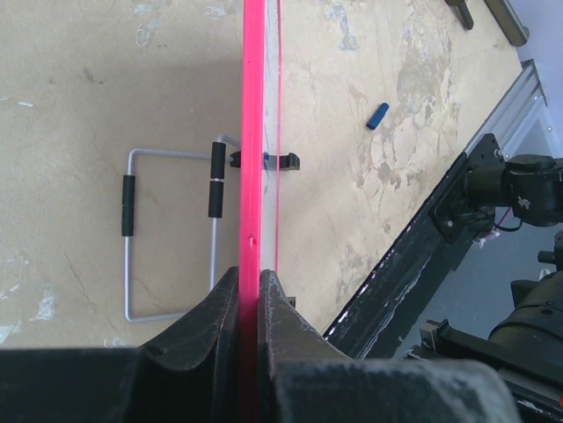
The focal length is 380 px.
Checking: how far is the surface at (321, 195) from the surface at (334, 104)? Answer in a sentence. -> A string stretched from the surface at (321, 195) to the surface at (334, 104) would measure 109 mm.
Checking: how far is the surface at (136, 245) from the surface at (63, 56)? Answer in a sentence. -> A string stretched from the surface at (136, 245) to the surface at (63, 56) would measure 164 mm.
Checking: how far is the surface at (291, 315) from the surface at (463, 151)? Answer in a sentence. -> A string stretched from the surface at (291, 315) to the surface at (463, 151) would measure 590 mm.
